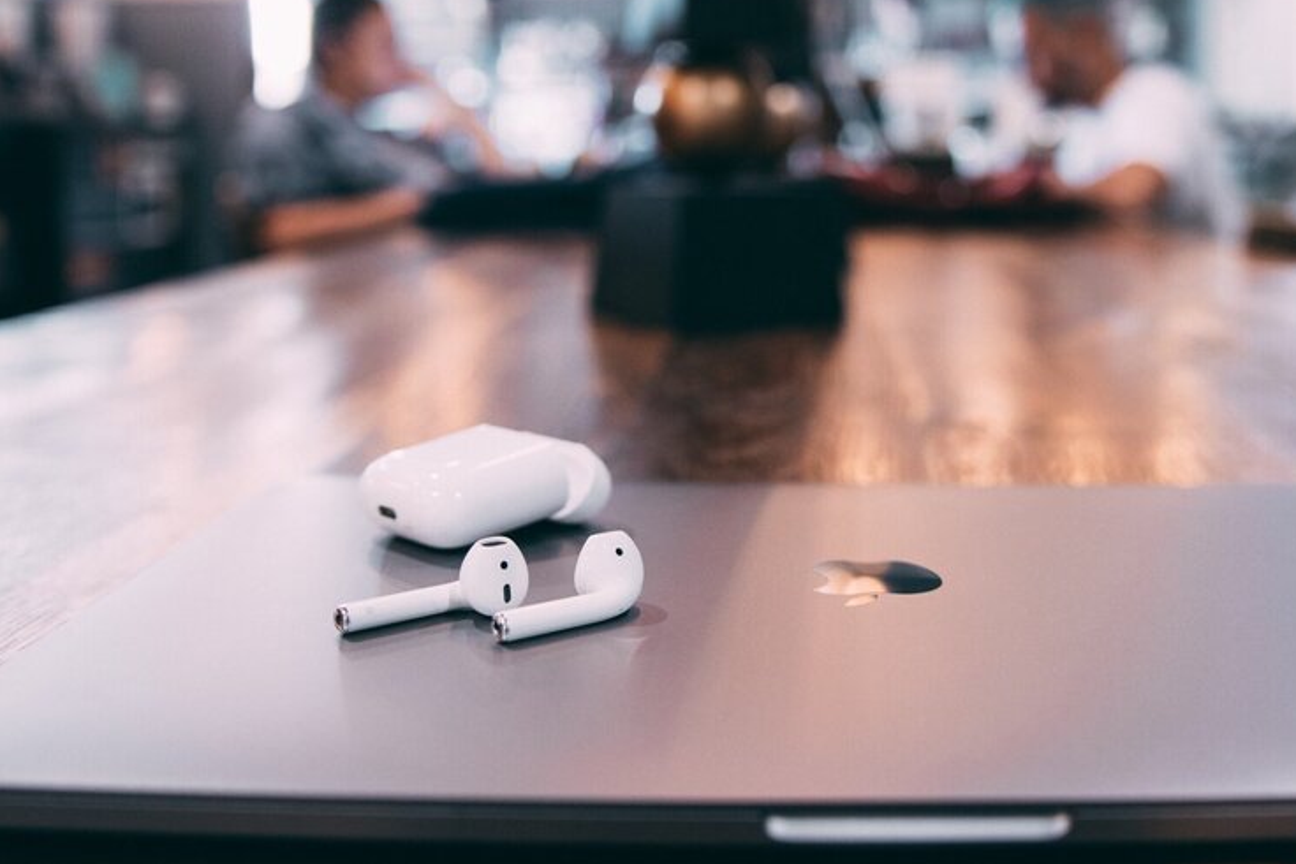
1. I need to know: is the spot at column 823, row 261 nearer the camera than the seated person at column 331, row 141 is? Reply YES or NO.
YES.
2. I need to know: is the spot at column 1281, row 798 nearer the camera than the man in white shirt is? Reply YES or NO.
YES.
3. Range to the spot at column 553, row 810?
The camera is 0.629 meters from the spot at column 553, row 810.
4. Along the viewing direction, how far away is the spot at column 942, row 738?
Roughly 0.648 meters from the viewpoint.
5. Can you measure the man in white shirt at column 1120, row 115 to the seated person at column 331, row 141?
~1.251 meters
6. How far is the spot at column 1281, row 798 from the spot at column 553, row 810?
Estimated: 0.242 meters.
